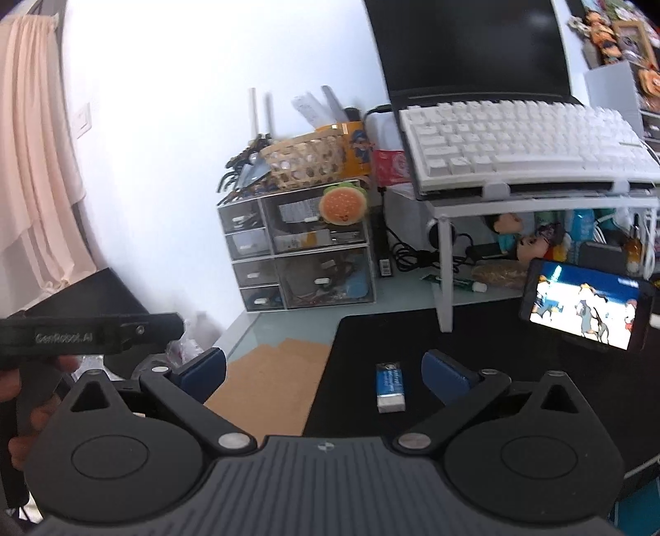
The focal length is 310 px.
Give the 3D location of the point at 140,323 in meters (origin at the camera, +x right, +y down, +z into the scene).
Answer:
(-0.113, 0.027, 0.160)

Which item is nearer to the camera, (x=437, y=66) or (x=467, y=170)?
(x=467, y=170)

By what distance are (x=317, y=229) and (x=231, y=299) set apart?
36.8 centimetres

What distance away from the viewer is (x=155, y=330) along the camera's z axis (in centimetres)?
16.8

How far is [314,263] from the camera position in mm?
460

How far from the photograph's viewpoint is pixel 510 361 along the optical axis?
26.6cm

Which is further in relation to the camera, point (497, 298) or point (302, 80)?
point (302, 80)

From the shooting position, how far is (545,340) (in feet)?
0.896

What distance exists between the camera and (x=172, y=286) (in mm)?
738

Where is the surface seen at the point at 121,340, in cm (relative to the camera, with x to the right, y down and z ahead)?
(-11.9, 3.6, 14.7)

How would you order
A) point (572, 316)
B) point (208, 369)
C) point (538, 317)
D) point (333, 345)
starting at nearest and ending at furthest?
point (208, 369) < point (572, 316) < point (538, 317) < point (333, 345)

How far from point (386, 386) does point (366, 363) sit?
0.061 meters

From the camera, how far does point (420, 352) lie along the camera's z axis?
32.4 centimetres

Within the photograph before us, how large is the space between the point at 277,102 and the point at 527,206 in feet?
1.545

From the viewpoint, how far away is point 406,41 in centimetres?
36.2

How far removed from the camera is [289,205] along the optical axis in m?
0.436

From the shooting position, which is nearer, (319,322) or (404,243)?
(319,322)

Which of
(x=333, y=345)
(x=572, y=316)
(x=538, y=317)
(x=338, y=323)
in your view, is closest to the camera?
(x=572, y=316)

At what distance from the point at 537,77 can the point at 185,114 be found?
0.700 metres

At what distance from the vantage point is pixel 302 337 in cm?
41.3

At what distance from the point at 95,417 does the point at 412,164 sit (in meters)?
0.349

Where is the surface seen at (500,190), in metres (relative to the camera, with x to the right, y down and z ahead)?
(0.172, -0.087, 0.260)

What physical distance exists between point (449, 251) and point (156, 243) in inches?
27.18
